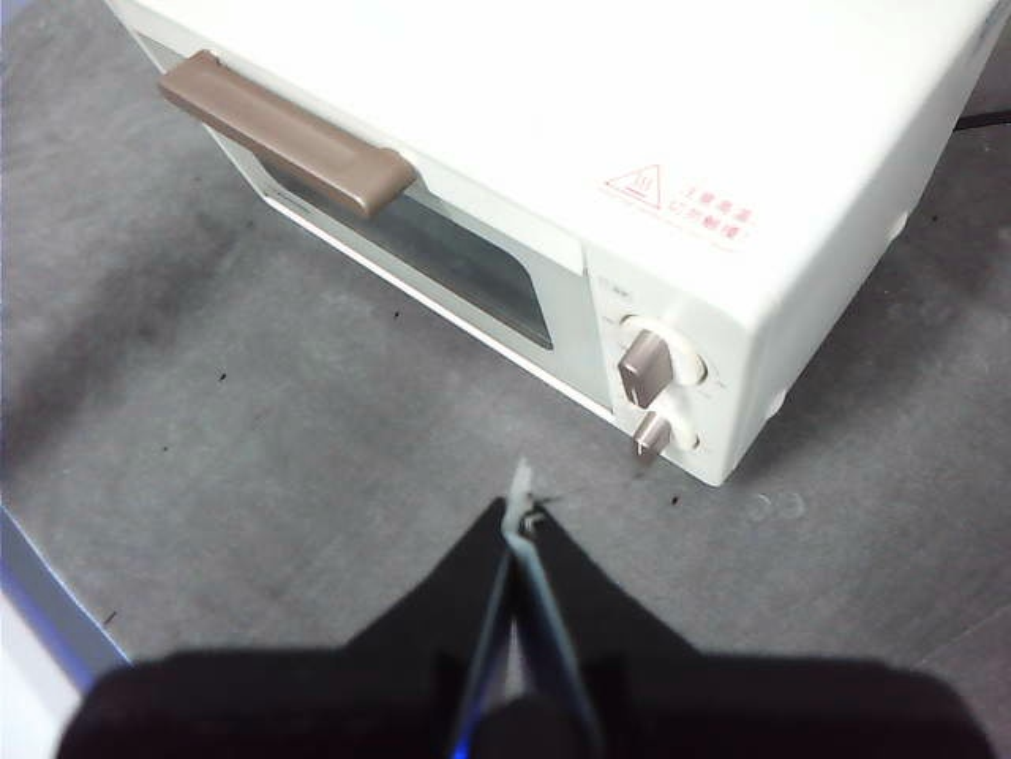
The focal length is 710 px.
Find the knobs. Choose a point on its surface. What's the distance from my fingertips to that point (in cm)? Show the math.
Where the fingertips would meet: at (517, 514), depth: about 13.4 cm
Knobs: at (648, 367), depth: about 25.1 cm
Forward = object depth - fingertip depth = 25.1 - 13.4 = 11.7 cm
Right of the fingertips: about 4.6 cm
Down from the fingertips: about -2.9 cm
Total distance = sqrt(forward^2 + right^2 + down^2) = sqrt(11.7^2 + 4.6^2 + (-2.9)^2) = 12.9 cm
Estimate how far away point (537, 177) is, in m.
0.24
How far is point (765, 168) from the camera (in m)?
0.23
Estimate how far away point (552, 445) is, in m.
0.42
